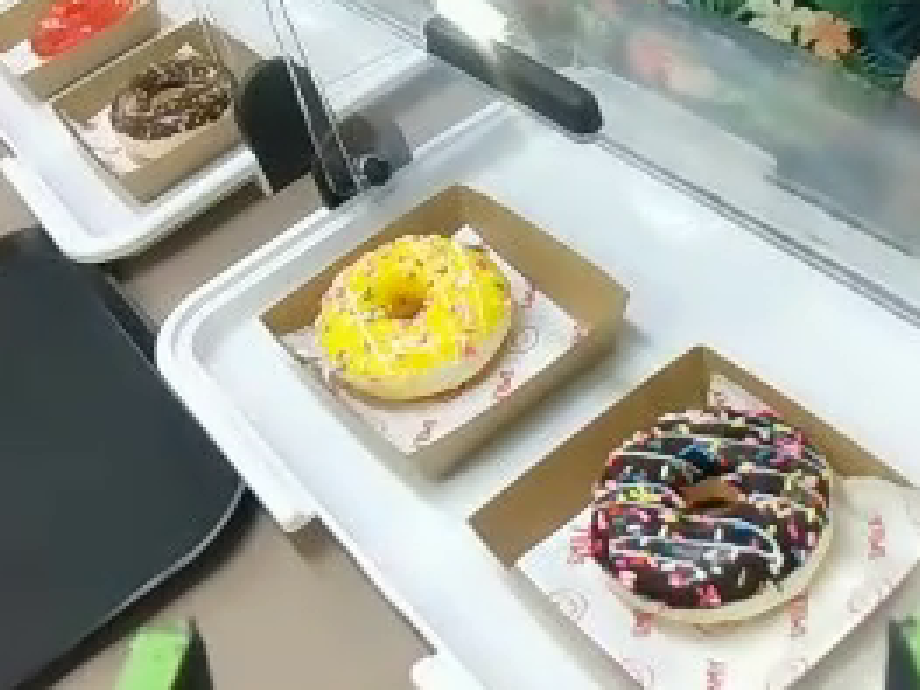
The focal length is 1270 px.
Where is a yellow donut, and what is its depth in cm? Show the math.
Location: (414, 320)
Edge pixels: (325, 349), (507, 288)
Size in pixels = √((507 − 325)² + (349 − 288)²) = 192 px
Actual size ≈ 9.2 cm
Depth = focal length × actual size / size in pixels = 1270 × 9.2 / 192 = 60.9 cm
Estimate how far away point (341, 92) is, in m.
0.699
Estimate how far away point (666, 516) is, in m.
0.468
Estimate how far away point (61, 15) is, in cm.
94.9
